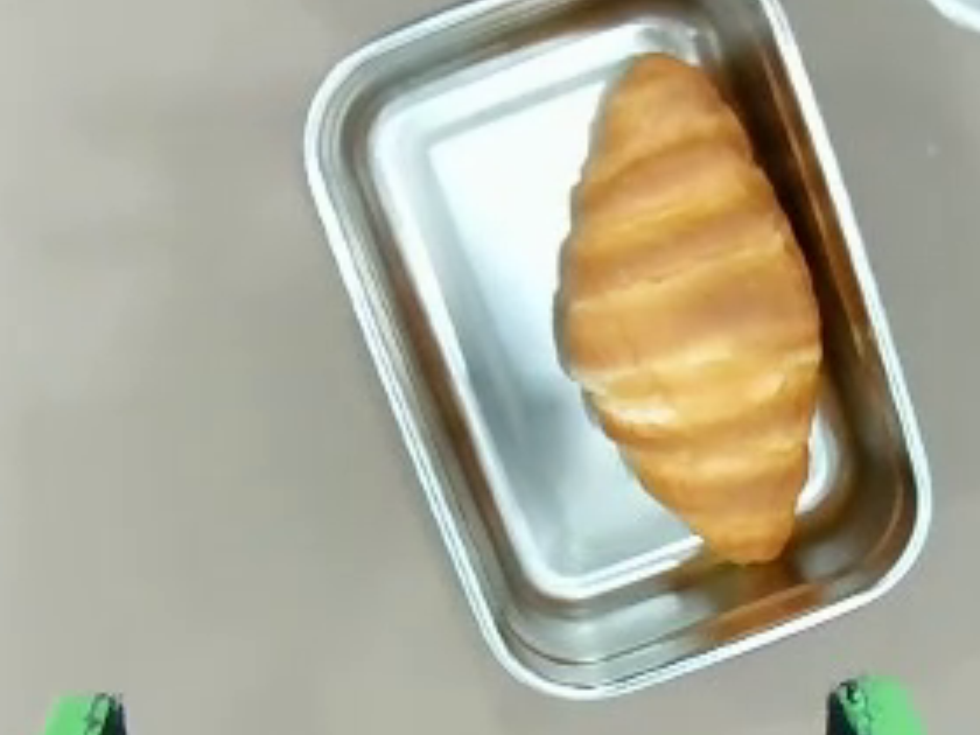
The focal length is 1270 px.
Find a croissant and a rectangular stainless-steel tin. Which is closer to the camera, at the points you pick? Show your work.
Croissant: at (691, 309), depth: about 32.7 cm
Rectangular stainless-steel tin: at (449, 127), depth: about 36.4 cm
Comparison: 32.7 < 36.4
Answer: croissant
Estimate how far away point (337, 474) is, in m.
0.384
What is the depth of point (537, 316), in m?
0.372
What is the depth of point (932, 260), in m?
0.364
